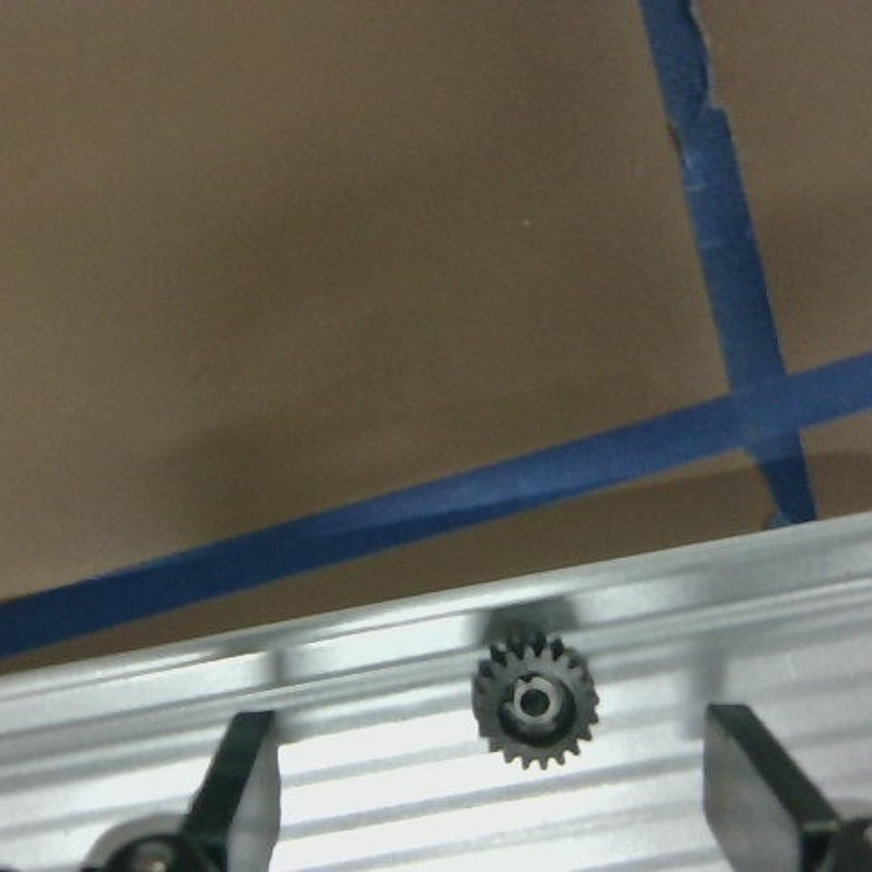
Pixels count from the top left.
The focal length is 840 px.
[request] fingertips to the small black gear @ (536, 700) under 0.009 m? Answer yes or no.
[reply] No.
